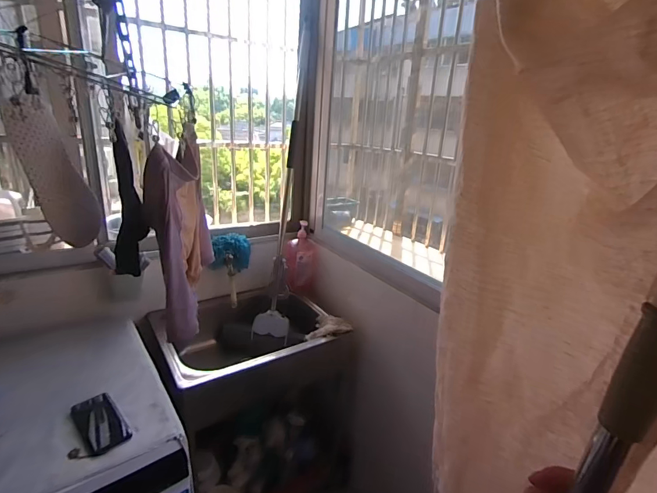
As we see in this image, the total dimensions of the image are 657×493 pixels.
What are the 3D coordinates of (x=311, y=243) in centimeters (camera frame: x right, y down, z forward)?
(-6.9, -1.3, 157.2)

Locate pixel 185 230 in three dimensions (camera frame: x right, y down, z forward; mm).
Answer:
(-271, -30, 713)

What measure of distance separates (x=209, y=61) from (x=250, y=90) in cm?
25.2

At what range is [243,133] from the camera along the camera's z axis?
1959mm

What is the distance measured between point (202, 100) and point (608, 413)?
6.145 ft

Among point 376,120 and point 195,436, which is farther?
point 376,120

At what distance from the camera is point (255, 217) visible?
2.09 metres

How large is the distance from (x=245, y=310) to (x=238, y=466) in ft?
1.90

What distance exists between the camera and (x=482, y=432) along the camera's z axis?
372 millimetres

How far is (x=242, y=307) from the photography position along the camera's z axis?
1.39 meters

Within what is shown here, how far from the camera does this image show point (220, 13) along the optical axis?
1681 millimetres

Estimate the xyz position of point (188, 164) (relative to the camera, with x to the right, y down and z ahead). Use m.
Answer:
(-0.258, -0.151, 0.693)

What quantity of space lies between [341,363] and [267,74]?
57.84 inches

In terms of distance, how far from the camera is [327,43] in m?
1.30

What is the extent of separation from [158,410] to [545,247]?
2.767ft

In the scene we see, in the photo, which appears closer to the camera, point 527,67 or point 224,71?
point 527,67

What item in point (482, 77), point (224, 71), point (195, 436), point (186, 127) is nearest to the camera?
point (482, 77)

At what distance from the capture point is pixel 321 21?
132.2 centimetres

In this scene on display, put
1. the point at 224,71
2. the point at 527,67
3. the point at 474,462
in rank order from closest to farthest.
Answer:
the point at 527,67 < the point at 474,462 < the point at 224,71

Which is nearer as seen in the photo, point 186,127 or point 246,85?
point 186,127

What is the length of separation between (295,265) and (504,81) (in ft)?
4.09

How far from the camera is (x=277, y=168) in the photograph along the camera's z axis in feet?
7.04

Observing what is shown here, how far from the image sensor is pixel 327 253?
156.1cm
